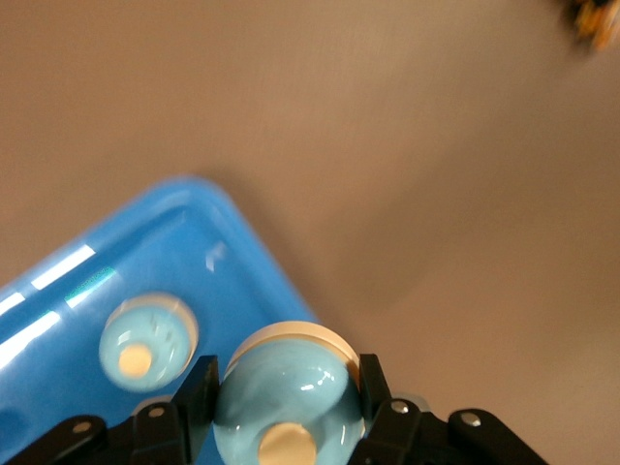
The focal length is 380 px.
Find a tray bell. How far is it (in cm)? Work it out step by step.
Pixel: (147, 340)
Opposite edges: (100, 342), (197, 342)
Size in pixels = 197 − 100 = 97 px
Real size ≈ 6.1 cm
Depth = focal length × real size / size in pixels = 380 × 6.1 / 97 = 23.9 cm
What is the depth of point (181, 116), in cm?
26.6
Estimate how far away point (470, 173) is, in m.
0.300
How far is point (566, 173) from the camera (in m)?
0.311
